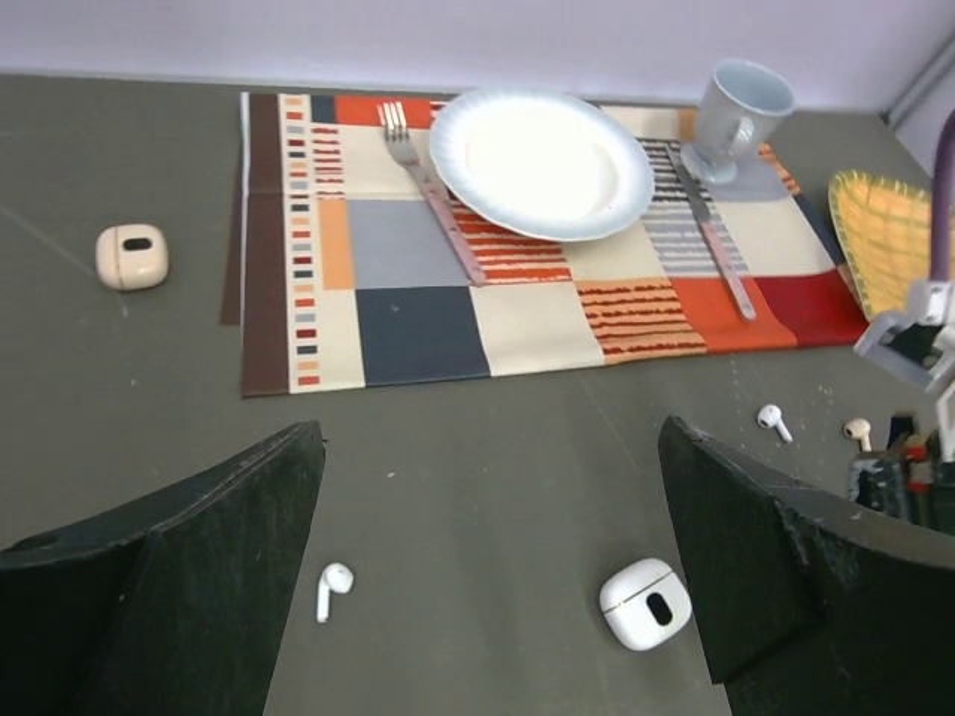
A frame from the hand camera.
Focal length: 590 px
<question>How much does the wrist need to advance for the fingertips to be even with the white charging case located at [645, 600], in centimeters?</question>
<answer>~3.2 cm.</answer>
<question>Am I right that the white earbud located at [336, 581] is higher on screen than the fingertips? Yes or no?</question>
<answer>No.</answer>
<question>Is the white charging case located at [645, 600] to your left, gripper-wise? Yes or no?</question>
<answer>No.</answer>
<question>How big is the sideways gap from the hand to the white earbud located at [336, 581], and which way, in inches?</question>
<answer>Left by 3.4 in.</answer>
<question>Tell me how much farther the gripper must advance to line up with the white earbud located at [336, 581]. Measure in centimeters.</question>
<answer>~3.5 cm.</answer>
